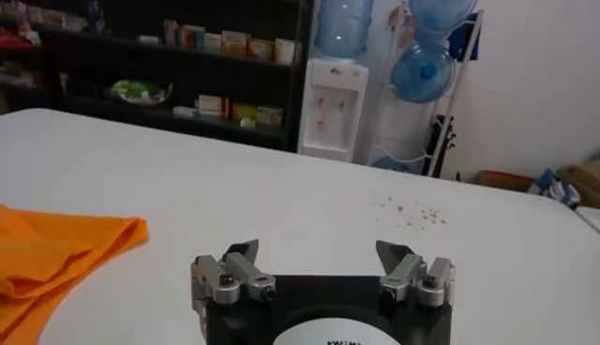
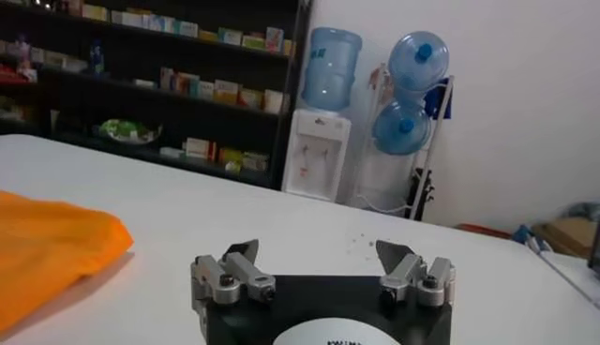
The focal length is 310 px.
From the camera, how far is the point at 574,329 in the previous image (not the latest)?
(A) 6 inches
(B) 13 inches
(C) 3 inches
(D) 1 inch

(B)

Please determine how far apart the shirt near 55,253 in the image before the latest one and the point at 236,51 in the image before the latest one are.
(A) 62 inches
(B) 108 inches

(A)

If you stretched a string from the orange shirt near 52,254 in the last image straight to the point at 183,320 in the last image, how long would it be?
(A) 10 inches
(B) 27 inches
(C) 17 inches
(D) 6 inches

(D)

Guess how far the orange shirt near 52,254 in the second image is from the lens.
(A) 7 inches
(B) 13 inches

(B)

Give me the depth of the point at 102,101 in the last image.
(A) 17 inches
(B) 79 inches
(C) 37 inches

(B)

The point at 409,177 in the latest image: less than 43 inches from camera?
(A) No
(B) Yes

(A)

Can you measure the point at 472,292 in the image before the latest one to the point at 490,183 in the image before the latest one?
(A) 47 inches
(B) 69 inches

(B)

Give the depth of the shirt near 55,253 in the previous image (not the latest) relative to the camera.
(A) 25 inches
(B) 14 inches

(B)

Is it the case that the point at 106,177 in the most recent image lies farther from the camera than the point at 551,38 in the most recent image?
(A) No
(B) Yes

(A)

